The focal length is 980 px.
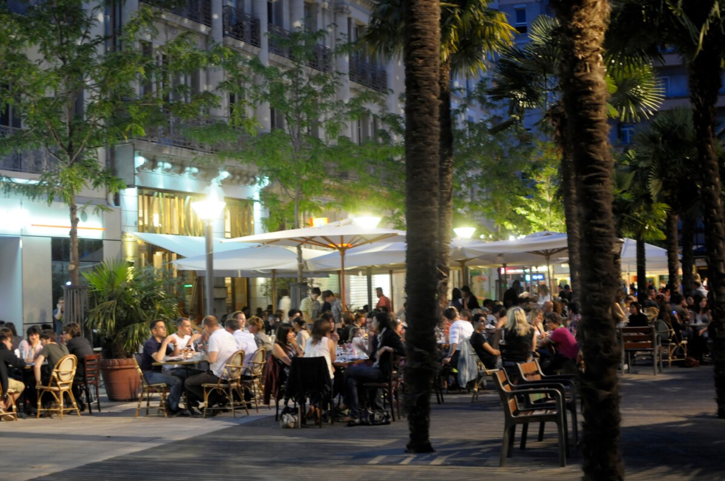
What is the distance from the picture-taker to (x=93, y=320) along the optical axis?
720 inches

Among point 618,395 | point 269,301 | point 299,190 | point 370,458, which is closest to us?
point 618,395

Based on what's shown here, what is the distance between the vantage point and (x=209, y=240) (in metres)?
17.8

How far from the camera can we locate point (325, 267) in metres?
24.3

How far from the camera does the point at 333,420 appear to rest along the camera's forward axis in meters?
13.4

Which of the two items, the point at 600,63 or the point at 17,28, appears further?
the point at 17,28

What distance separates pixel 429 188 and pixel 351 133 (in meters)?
30.1

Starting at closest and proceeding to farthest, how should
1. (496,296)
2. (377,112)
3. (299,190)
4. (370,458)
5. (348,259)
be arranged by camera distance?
(370,458)
(348,259)
(299,190)
(377,112)
(496,296)

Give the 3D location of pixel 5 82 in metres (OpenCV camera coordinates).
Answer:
(-6.95, -3.08, 19.12)

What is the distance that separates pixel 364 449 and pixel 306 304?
12.3 metres

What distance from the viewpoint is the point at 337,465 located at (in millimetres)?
9625

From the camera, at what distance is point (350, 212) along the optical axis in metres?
32.2

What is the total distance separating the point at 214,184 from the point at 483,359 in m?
17.5

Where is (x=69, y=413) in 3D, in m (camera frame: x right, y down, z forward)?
(-4.69, 2.77, 15.74)

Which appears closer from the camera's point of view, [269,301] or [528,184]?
[269,301]

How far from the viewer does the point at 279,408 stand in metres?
15.4

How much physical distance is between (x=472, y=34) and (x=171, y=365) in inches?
429

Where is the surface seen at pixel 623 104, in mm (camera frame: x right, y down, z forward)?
(6112, -3194, 23016)

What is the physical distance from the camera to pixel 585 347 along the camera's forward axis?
6902 millimetres

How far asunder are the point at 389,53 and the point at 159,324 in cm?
1058

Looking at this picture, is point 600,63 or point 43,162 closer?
point 600,63

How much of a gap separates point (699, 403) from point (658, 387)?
256 centimetres

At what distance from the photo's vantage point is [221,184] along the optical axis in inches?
1261
